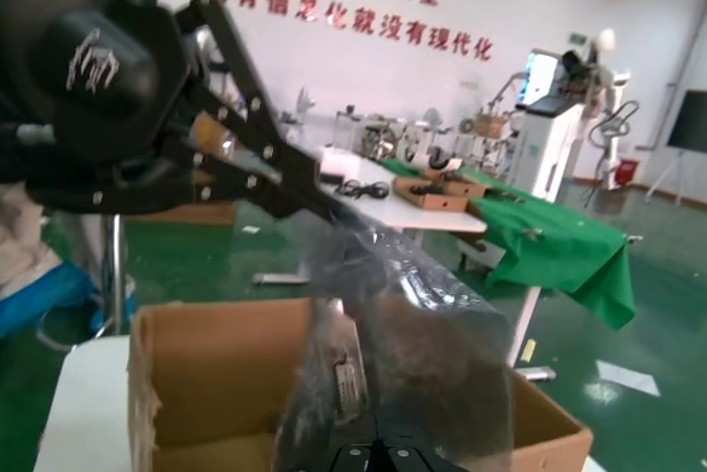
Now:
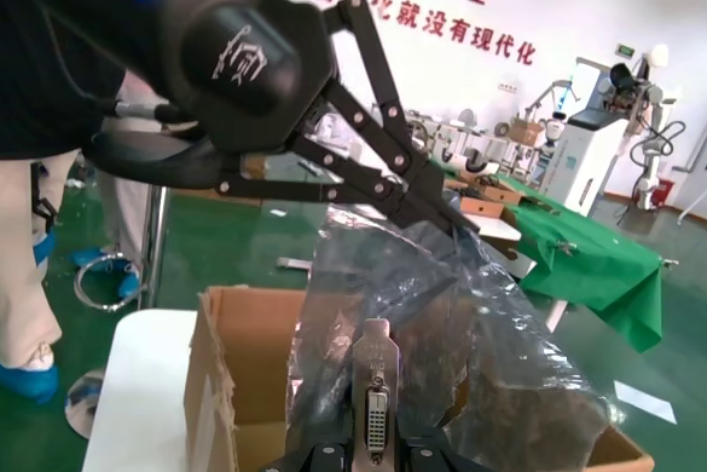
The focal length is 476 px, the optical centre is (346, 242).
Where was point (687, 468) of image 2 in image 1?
[672, 438]
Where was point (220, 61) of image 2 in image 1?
[71, 69]
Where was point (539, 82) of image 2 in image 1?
[499, 76]
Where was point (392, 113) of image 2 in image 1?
[254, 105]
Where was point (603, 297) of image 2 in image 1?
[574, 279]
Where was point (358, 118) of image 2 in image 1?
[222, 114]
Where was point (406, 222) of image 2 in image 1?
[282, 213]
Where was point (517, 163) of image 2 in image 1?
[486, 157]
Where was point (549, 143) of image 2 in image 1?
[514, 134]
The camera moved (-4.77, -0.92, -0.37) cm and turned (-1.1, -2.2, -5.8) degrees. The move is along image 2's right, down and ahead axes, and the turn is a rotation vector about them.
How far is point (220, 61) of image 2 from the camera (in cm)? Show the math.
In image 1: (71, 69)
Lens distortion: small
With the camera's turn undone = (71, 69) rotated by (1.1, 2.2, 5.8) degrees = (112, 37)
Disparity in x = 112 - 220 = -108 px
Pixels from centre = 112 - 346 = -234 px
Depth = (focal length * move right - pixels from centre * move ahead) / disparity = (476 * (-4.77) - (-234) * (-0.37)) / (-108) = (-2270.52 - 86.58) / (-108) = -2357.1 / (-108) = 21.8 cm
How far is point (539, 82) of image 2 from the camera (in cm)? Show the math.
In image 1: (499, 76)
Lens distortion: small
With the camera's turn undone = (499, 76) rotated by (1.1, 2.2, 5.8) degrees = (537, 81)
Disparity in x = 537 - 539 = -2 px, too small to triangulate
Depth by eye: about 718.4 cm
